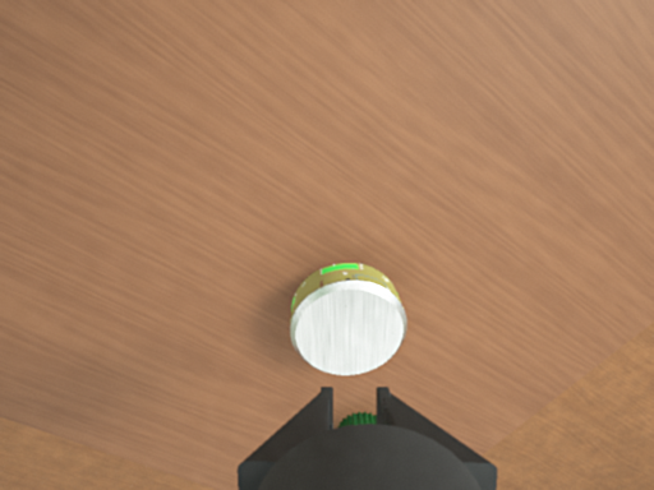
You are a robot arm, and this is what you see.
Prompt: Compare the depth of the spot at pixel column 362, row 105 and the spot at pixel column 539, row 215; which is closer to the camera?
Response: the spot at pixel column 362, row 105

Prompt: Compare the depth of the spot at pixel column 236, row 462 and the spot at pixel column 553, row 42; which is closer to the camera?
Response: the spot at pixel column 553, row 42

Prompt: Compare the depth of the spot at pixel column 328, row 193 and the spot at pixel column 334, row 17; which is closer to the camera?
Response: the spot at pixel column 334, row 17

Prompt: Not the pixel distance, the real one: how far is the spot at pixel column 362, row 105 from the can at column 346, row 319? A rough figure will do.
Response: 14 centimeters

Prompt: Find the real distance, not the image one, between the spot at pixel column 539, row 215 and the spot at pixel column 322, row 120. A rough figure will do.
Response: 17 centimeters

